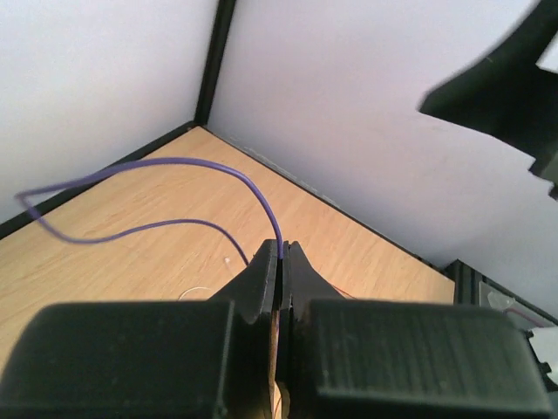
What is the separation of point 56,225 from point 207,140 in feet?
1.25

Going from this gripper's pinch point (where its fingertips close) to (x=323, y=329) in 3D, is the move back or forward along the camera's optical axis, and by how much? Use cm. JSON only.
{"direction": "back", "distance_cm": 11.7}

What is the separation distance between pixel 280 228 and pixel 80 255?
35.4 cm

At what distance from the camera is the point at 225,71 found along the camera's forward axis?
2.634ft

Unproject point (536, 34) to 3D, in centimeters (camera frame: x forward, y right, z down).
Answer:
(20.7, 15.8, -10.8)

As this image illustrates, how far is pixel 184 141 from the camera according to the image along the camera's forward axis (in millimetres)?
776

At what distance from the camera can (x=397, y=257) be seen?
0.75 m

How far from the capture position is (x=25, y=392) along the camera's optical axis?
0.095 feet

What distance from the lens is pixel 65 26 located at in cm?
43.9

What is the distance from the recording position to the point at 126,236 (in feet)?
1.84

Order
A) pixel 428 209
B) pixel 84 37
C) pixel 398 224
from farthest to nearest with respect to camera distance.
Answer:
1. pixel 398 224
2. pixel 428 209
3. pixel 84 37

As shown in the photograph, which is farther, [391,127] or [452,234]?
[452,234]

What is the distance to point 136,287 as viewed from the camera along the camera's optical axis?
19.99 inches

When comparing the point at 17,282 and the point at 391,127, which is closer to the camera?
the point at 17,282

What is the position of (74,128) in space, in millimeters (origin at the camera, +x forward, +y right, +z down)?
(550, -333, -133)

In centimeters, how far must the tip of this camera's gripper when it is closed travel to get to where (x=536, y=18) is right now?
22.1

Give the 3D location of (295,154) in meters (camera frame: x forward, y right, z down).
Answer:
(0.848, 0.040, -0.140)

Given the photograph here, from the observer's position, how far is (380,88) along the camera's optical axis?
0.68 m

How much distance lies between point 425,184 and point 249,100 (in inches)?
17.65

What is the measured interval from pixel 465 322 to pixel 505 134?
0.843ft

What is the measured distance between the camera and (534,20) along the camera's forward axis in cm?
20.8

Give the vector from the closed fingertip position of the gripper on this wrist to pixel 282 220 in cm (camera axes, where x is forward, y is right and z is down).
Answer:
(56.1, 1.4, 0.3)

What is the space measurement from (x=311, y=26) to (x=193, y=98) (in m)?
0.33

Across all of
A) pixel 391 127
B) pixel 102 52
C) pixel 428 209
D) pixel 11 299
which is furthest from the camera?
pixel 428 209

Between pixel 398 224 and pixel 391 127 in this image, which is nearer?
pixel 391 127

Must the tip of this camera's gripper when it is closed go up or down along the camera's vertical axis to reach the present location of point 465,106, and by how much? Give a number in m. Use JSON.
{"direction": "up", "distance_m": 0.085}

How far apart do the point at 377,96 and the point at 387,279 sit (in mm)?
372
